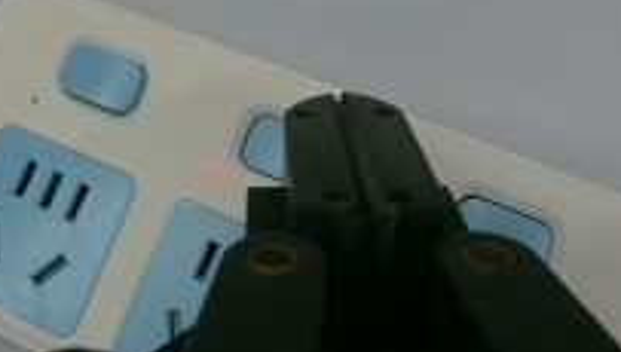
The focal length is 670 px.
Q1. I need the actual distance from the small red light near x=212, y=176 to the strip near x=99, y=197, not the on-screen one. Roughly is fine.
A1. 0.02 metres

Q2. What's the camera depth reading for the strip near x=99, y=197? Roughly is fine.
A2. 0.13 metres

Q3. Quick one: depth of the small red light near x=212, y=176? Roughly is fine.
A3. 0.13 metres

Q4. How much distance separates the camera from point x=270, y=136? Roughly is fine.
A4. 0.13 metres

